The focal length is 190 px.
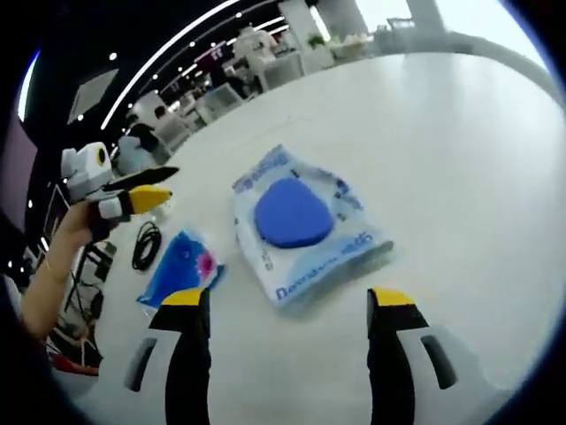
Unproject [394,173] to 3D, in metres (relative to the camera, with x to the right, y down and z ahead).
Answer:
(0.121, -0.040, 0.183)

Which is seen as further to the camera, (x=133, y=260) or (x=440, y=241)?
(x=133, y=260)

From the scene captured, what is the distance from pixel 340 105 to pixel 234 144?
0.281 metres

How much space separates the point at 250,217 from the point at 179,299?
0.145 meters

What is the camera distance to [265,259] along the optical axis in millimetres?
171

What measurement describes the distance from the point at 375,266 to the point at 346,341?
6.4cm

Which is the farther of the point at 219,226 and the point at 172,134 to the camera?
the point at 172,134

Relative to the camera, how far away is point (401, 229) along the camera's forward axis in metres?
0.142

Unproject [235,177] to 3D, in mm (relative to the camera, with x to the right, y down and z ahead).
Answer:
(-93, -57, 330)

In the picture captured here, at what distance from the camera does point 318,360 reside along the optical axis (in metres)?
0.104

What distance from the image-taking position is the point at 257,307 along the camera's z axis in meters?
0.154

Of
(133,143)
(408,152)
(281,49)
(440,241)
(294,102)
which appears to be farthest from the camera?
(281,49)

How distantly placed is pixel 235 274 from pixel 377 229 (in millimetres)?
149

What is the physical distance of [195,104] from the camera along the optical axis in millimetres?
2788

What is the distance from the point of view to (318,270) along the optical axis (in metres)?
0.135

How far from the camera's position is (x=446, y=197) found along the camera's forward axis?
0.440 feet

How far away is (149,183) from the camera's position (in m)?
0.249
